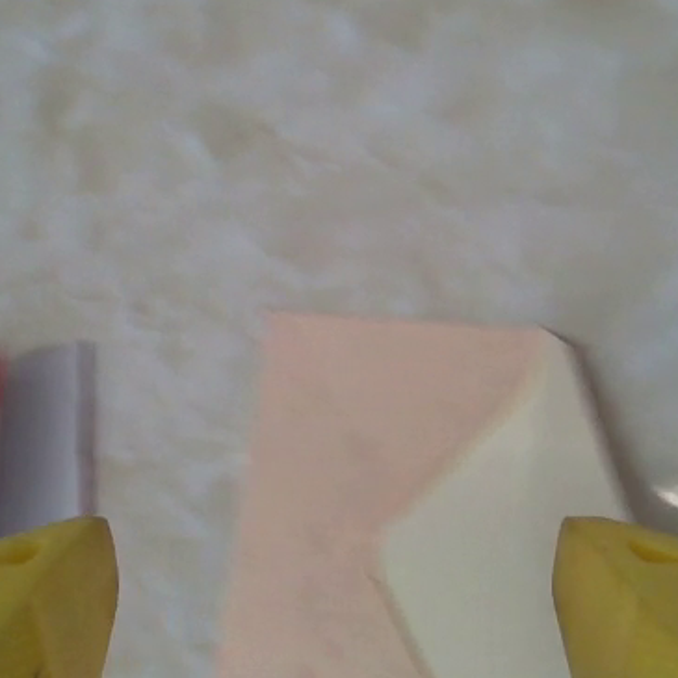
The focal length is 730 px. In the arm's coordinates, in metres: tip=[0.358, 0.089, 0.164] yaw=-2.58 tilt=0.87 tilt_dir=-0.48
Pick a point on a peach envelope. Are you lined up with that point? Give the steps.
Peach envelope: pixel (424, 511)
Spot straight below the gripper: (594, 509)
Error right in the image ≈ -0.056 m
Error up in the image ≈ -0.001 m
Image right, in the arm's axes = (cos(yaw), sin(yaw)) = (cos(-2.58), sin(-2.58)) = (-0.846, -0.533)
Image up, in the arm's axes = (-sin(yaw), cos(yaw)) = (0.533, -0.846)
Move = error right * image right + error up * image up = -0.056 * (-0.846, -0.533) + (-0.001) * (0.533, -0.846) = (0.047, 0.031) m
Goal = tip + move = (0.358, 0.089) + (0.047, 0.031) = (0.405, 0.120) m
Length of the move = sqrt(0.047^2 + 0.031^2) = 0.056 m
Lined up (within 0.02 m)? 0.056 >= 0.02, so no
